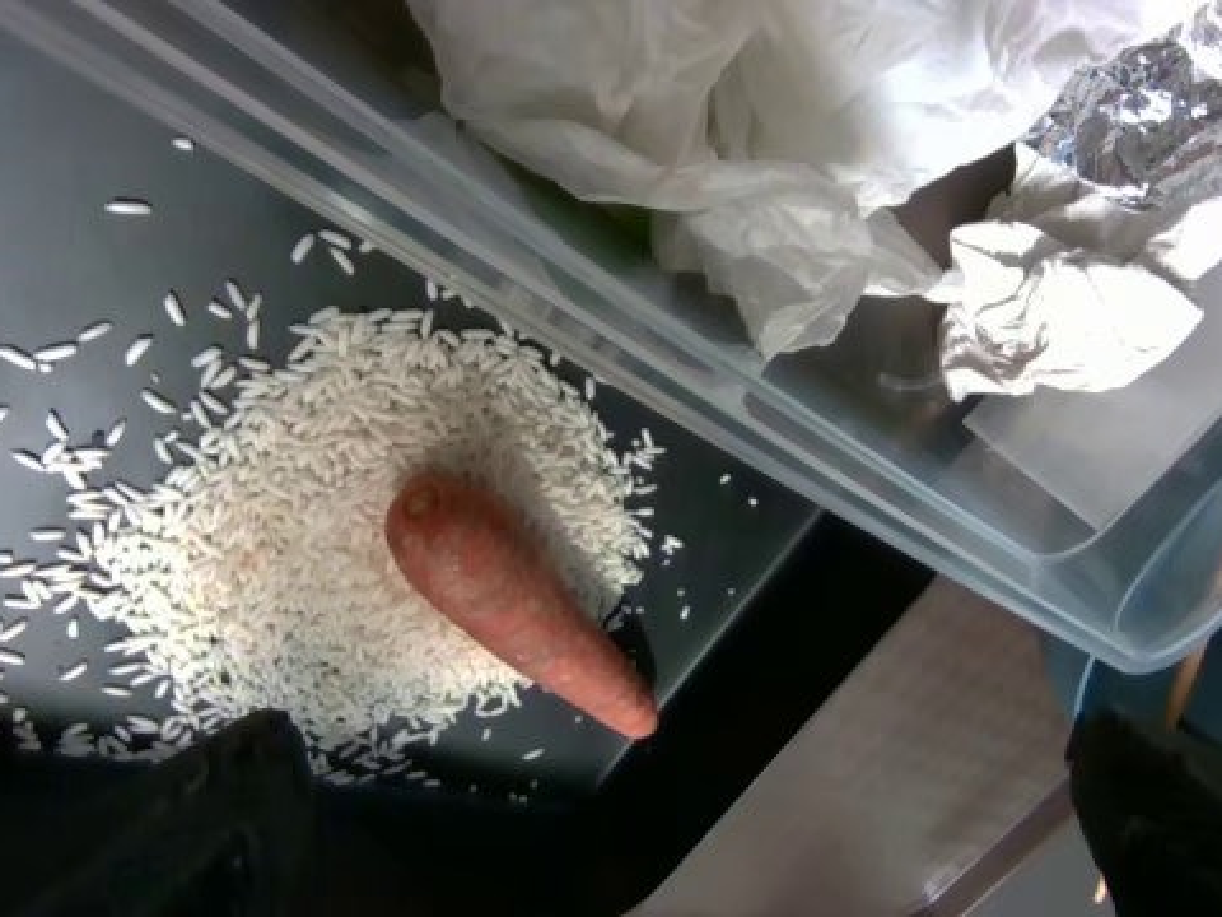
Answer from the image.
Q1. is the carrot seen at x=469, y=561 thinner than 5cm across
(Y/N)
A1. Y.

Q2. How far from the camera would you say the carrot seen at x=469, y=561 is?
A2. 18.1cm.

